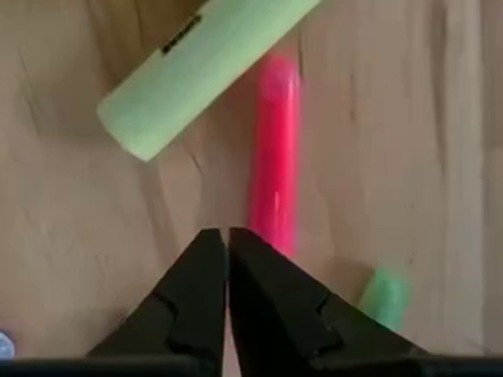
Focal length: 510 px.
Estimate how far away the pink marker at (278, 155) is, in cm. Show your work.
Physical span ≈ 1.2 cm
Endpoints: (253, 154), (298, 156)
Apparent span = √((298 − 253)² + (156 − 154)²) = 45 px
Distance = focal length × physical span ÷ apparent span = 510 × 1.2 ÷ 45 = 13.6 cm
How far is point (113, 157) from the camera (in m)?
0.137
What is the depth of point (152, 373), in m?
0.034
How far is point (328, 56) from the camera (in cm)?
12.9
